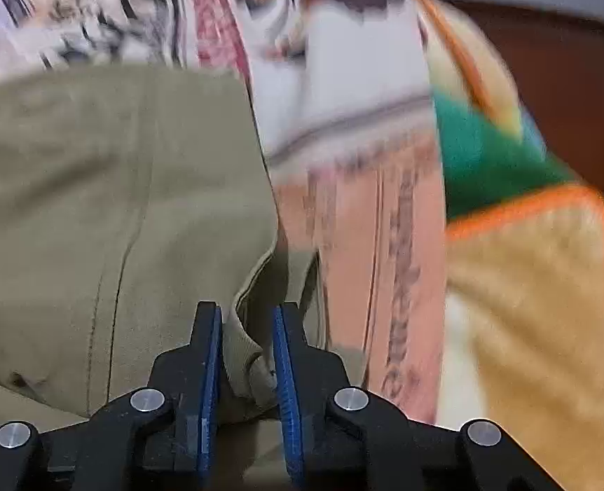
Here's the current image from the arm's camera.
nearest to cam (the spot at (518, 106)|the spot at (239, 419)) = spot at (239, 419)
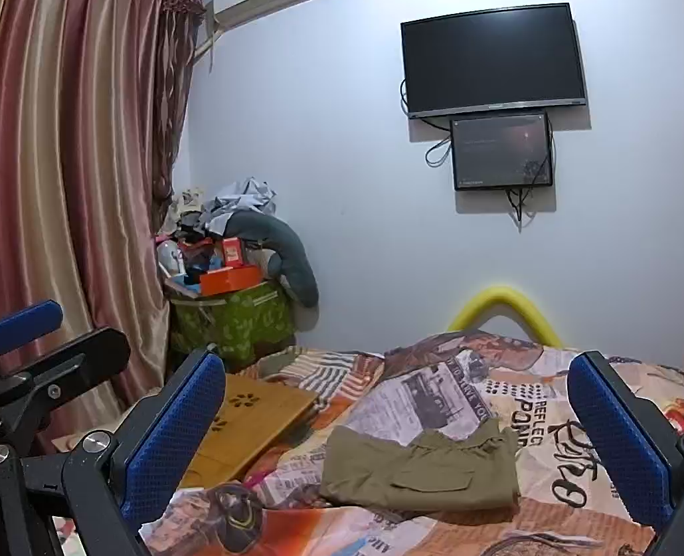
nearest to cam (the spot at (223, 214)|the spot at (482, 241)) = spot at (482, 241)
